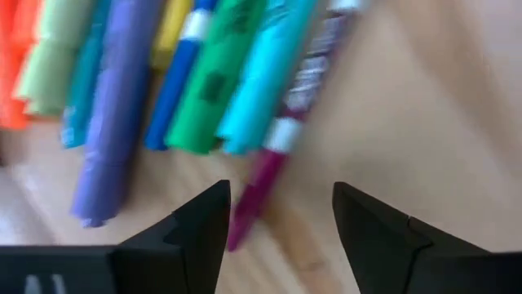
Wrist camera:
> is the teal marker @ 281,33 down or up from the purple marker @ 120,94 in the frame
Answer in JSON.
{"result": "up"}
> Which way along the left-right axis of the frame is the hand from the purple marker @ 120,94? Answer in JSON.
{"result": "right"}
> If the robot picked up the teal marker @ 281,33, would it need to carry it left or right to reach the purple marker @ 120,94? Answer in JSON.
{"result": "left"}
